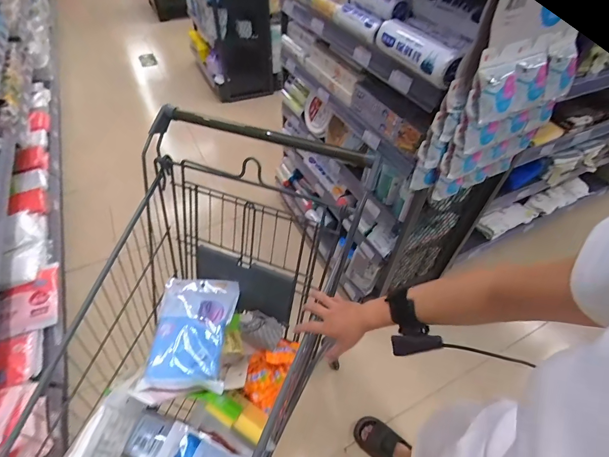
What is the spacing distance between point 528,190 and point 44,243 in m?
2.106

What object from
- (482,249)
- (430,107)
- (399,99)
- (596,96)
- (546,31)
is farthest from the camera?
(482,249)

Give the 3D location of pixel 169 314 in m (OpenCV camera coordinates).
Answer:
(-0.326, 0.206, 0.789)

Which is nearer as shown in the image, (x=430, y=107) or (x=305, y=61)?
(x=430, y=107)

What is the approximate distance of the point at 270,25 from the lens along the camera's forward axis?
221.9 cm

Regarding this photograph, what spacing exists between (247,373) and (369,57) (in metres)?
0.886

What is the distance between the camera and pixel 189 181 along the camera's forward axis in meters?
0.754

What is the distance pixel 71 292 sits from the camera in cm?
165.9

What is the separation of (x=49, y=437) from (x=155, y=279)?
0.679 metres

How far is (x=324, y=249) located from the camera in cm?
145.0

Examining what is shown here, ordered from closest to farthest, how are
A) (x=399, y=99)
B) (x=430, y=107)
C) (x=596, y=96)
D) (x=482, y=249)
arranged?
1. (x=430, y=107)
2. (x=399, y=99)
3. (x=596, y=96)
4. (x=482, y=249)

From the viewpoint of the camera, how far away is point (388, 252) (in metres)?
1.152

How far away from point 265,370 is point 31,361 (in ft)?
2.893

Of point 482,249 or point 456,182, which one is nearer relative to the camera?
point 456,182

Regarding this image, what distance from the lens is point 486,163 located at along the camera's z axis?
767 mm

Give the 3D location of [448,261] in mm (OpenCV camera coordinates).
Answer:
(637, 145, 1459)

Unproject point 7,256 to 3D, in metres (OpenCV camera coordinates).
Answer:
(-1.115, 0.105, 1.232)

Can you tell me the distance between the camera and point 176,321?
2.478ft

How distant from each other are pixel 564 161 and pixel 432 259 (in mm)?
699

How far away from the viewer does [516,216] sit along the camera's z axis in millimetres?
1567

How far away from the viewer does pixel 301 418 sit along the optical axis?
1.156 meters

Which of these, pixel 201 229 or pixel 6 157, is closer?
pixel 201 229

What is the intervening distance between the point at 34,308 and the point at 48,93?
165.8cm
